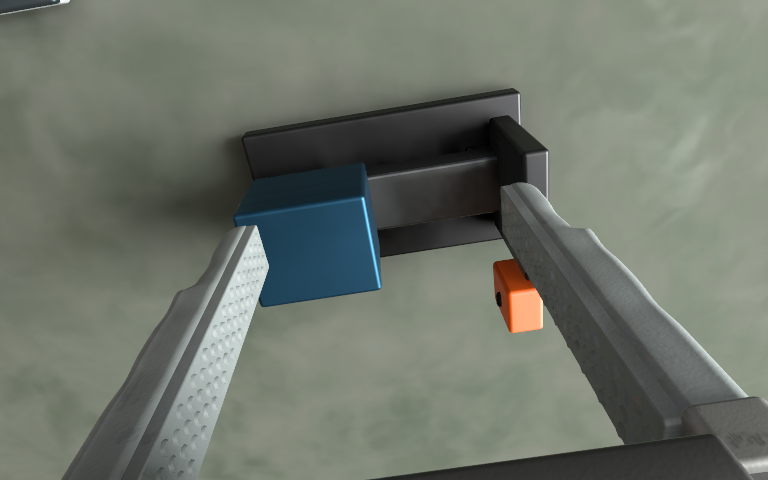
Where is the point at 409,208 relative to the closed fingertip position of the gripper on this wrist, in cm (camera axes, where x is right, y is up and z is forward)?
(1.4, 1.2, 8.1)

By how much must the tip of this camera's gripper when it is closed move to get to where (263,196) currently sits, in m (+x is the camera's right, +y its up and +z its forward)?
(-0.051, 0.015, 0.047)

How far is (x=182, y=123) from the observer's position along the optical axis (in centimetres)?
25.4

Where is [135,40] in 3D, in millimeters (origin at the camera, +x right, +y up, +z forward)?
(-118, 94, 235)

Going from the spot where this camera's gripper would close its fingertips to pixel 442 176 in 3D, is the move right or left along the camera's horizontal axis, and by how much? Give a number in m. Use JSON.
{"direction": "right", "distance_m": 0.029}

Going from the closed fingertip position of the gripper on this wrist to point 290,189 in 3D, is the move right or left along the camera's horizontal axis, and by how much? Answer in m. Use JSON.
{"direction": "left", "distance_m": 0.040}

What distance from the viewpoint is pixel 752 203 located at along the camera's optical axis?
0.286 m

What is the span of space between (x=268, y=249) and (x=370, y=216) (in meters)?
0.045

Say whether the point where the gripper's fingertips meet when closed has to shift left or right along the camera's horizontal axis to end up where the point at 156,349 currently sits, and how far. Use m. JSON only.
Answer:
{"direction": "left", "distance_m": 0.049}

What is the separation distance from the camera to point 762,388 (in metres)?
0.353

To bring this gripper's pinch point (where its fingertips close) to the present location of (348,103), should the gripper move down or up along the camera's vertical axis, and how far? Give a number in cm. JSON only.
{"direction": "up", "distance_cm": 6.5}

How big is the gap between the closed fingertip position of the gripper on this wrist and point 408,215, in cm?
8.4

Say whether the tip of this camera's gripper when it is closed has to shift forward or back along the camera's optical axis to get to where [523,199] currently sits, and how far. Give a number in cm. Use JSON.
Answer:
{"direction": "back", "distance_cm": 1.9}

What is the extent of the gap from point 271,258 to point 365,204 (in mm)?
46

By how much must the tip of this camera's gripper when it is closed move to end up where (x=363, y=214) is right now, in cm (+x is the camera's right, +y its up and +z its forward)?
(-0.7, 0.6, 3.4)

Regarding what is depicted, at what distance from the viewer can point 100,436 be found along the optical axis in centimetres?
8.8

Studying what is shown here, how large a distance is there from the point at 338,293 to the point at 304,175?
0.058 m

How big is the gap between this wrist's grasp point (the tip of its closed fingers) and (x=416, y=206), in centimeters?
8.3

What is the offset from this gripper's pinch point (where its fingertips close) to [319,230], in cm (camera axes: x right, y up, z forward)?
(-2.6, 0.0, 3.6)

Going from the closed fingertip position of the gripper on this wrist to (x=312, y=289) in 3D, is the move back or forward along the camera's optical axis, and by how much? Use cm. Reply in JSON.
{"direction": "forward", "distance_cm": 4.9}
